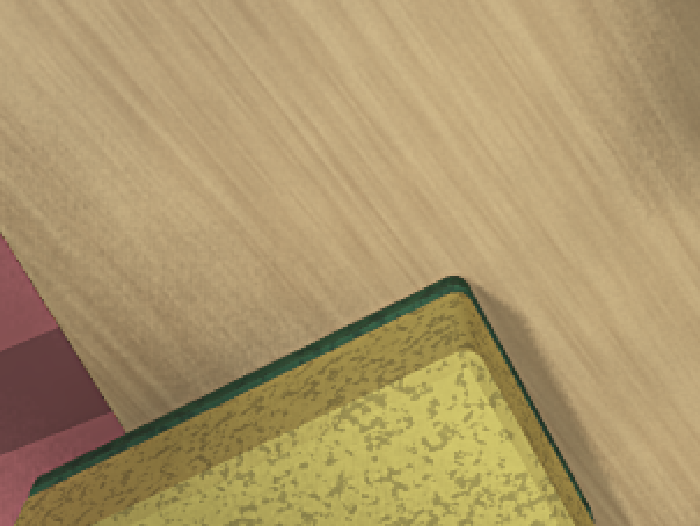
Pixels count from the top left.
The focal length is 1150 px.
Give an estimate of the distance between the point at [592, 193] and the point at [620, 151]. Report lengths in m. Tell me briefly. Just about 0.008 meters.
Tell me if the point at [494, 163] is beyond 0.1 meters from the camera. Yes
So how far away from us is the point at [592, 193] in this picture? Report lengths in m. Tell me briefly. 0.192 meters from the camera.
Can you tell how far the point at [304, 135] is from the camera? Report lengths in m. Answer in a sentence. That's 0.190 meters.
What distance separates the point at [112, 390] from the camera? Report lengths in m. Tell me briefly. Somewhere near 0.209 meters.
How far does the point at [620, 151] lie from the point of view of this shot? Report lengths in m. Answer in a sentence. It's roughly 0.190 meters from the lens.
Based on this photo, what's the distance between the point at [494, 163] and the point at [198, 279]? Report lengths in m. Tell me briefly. ~0.054 meters
